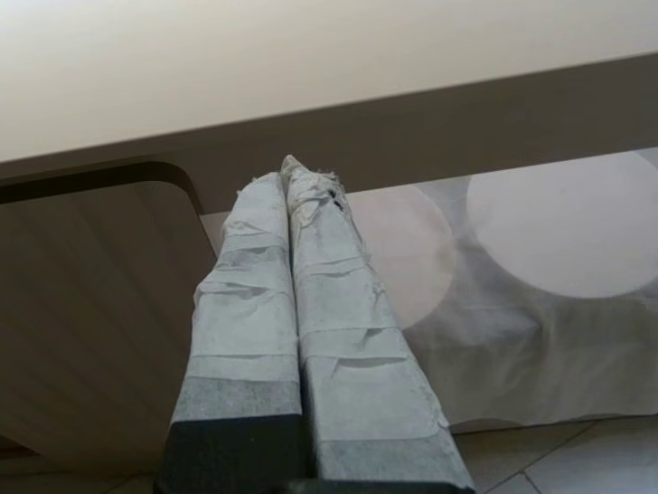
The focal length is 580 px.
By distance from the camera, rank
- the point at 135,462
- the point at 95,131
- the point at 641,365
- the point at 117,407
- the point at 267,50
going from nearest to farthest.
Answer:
the point at 95,131, the point at 267,50, the point at 117,407, the point at 641,365, the point at 135,462

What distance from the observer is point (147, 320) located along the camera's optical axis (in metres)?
0.517

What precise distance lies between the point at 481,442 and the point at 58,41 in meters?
0.987

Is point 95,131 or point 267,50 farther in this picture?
point 267,50

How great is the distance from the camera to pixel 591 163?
2.669 ft

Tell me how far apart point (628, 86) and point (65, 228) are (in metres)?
0.367

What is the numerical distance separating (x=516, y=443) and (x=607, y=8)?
0.905 meters

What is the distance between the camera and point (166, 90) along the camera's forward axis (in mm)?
343

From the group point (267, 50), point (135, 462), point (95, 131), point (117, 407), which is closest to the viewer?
point (95, 131)

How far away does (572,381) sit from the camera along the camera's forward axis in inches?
33.01

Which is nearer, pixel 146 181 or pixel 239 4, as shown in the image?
pixel 146 181

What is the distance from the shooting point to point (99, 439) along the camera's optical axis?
2.774 ft

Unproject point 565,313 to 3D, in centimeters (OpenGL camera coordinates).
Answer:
(27.4, -7.7, -73.2)

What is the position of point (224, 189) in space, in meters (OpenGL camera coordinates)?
(-0.071, 0.039, -0.381)

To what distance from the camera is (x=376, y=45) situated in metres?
0.352

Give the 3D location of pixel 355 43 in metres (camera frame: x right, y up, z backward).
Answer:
(0.015, 0.124, -0.354)

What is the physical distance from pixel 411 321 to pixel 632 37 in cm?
42.9

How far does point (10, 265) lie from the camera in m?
0.411

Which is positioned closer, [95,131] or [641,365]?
[95,131]

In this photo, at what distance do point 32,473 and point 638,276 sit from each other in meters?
1.091

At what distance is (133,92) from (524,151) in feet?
0.861

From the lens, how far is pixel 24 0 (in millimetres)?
409

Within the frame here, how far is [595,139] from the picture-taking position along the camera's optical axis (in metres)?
0.412
